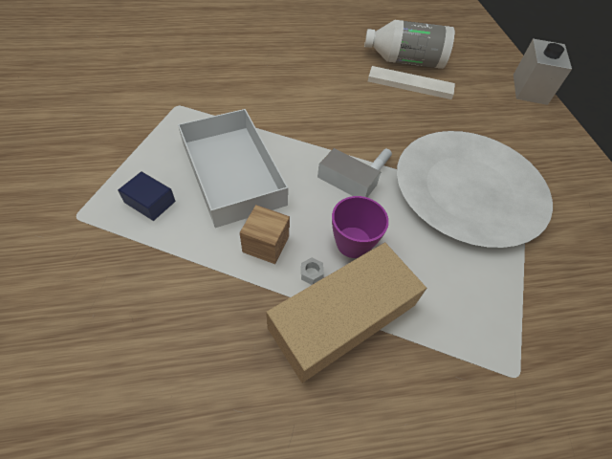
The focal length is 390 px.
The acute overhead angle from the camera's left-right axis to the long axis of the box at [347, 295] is 34°.
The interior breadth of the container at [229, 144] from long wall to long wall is 0.096 m.
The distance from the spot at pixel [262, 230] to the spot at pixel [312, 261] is 0.069 m.
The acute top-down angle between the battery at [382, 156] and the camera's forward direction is 30°.
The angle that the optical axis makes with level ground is 55°.
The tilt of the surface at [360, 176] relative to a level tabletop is 0°.
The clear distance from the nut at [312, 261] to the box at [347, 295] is 0.016 m.
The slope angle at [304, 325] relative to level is 0°.
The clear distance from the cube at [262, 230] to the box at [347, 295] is 0.063 m.
